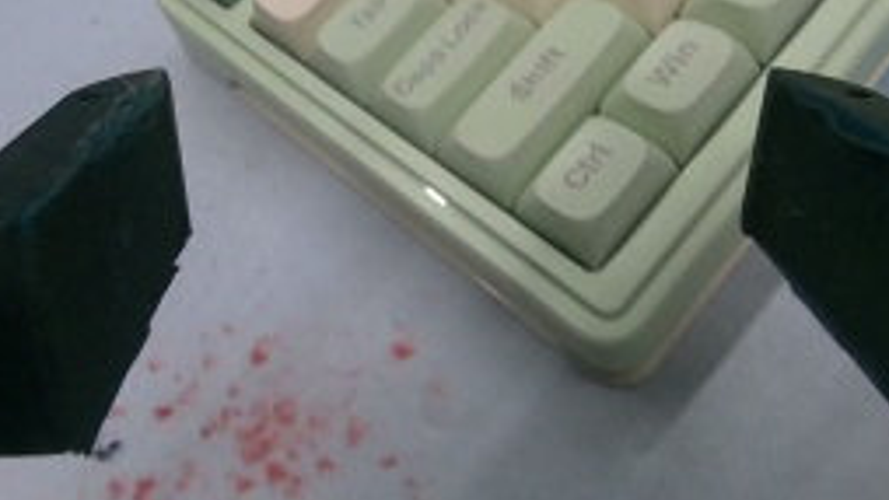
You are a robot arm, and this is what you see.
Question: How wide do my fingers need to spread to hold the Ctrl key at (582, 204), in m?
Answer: I'd estimate 0.021 meters.

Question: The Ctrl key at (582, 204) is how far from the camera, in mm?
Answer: 121 millimeters.

